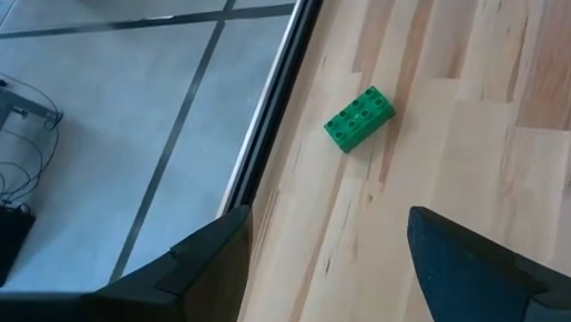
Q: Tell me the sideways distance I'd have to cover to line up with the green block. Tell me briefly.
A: For the green block: 4.1 centimetres right.
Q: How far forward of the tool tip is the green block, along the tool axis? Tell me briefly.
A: 24.8 centimetres.
